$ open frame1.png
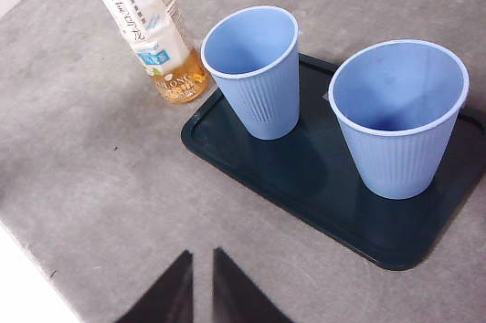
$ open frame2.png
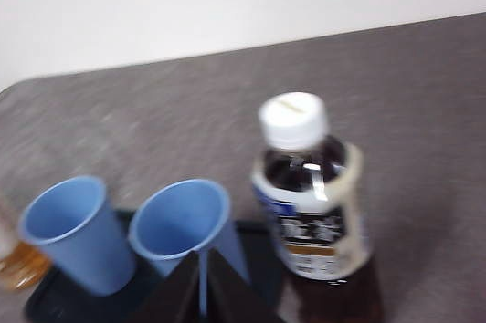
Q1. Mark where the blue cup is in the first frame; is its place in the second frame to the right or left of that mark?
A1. left

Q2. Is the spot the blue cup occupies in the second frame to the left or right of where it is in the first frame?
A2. left

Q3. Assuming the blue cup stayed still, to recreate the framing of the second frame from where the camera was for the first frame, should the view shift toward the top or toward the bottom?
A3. toward the top

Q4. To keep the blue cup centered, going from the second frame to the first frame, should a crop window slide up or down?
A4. up

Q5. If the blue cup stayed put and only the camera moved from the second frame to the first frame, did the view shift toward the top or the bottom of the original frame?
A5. the bottom

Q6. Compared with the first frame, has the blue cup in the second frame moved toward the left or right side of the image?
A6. left

